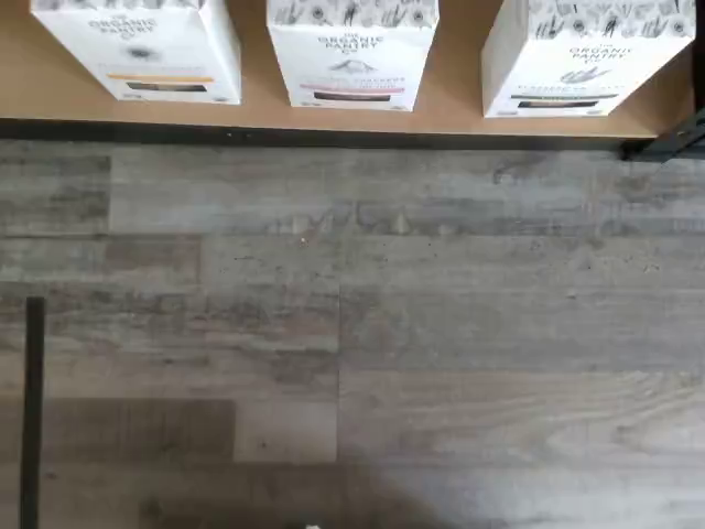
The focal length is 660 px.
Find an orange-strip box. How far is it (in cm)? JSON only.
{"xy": [138, 50], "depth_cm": 53.5}
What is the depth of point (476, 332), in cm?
70.3
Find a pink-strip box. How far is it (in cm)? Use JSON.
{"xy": [350, 50], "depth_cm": 50.9}
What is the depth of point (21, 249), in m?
0.71
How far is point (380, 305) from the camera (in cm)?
70.4
